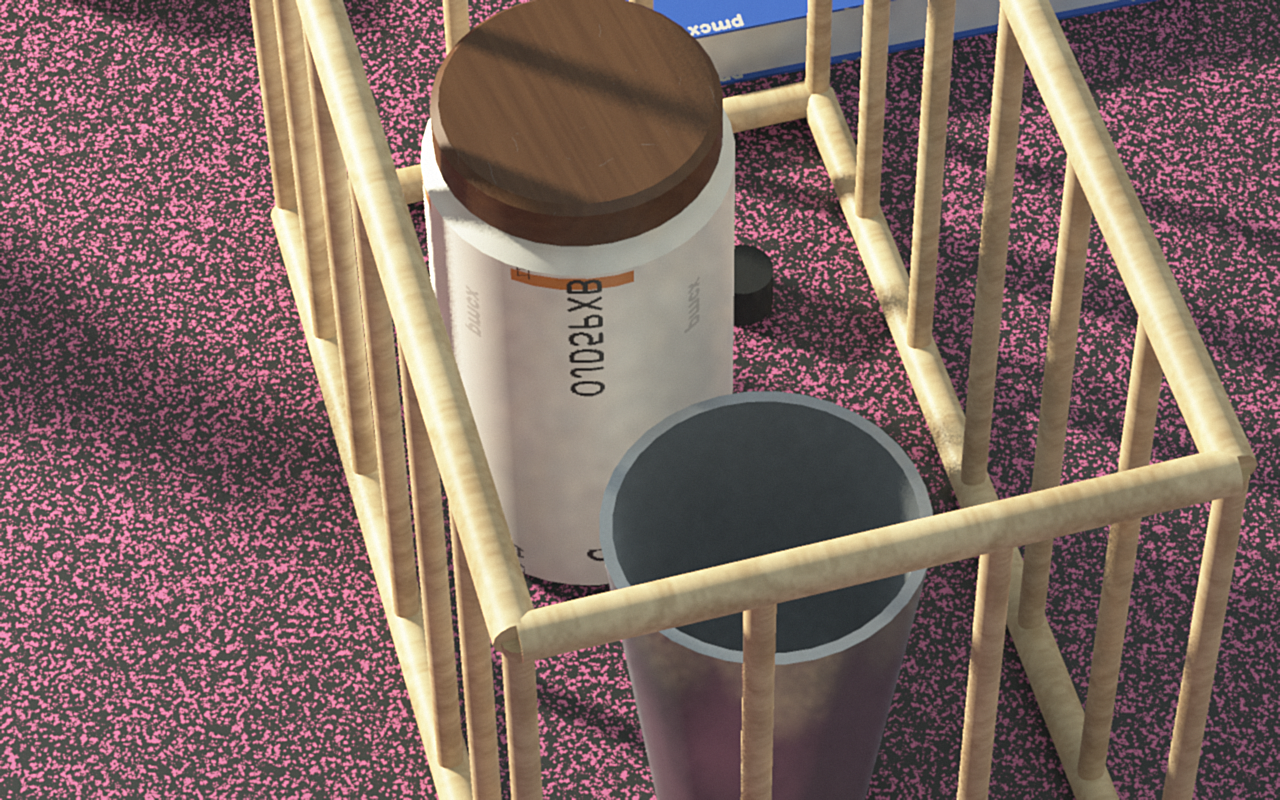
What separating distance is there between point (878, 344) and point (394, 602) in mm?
158

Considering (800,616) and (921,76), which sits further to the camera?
(921,76)

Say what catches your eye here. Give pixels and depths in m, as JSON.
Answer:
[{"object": "jar", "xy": [579, 251], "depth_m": 0.971}]

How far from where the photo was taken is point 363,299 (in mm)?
959

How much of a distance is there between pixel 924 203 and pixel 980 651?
21.0cm

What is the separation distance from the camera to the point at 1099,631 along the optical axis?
3.217 feet

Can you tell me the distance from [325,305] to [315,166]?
56 millimetres

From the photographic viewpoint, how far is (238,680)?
1.064 meters

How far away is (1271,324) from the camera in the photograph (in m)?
1.129

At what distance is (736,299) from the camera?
1.122 metres

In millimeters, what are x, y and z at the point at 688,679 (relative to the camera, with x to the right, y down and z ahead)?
(11, 64, 953)

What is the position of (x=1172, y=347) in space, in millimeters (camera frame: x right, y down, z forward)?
(111, -11, 870)

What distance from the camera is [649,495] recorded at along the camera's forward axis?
984 millimetres

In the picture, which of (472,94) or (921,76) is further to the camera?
(921,76)

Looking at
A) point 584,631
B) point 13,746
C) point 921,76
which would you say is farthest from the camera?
point 921,76

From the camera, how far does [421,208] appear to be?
45.56 inches

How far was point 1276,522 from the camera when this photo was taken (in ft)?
3.577

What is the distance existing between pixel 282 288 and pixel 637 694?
204 millimetres
